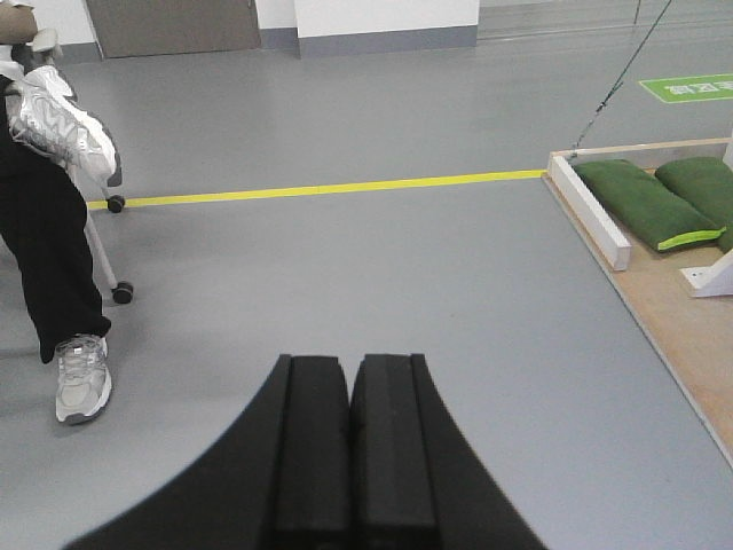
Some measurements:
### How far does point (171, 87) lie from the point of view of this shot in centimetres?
Estimated at 294 centimeters.

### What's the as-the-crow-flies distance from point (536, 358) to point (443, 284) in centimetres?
Straight line: 32 centimeters.

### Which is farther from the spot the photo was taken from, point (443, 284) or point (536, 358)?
Point (443, 284) is farther.

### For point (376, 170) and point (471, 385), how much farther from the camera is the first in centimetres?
Something like 83 centimeters.

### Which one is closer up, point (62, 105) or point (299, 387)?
Point (299, 387), by the look of it.

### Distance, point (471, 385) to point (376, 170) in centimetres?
103 centimeters or so.

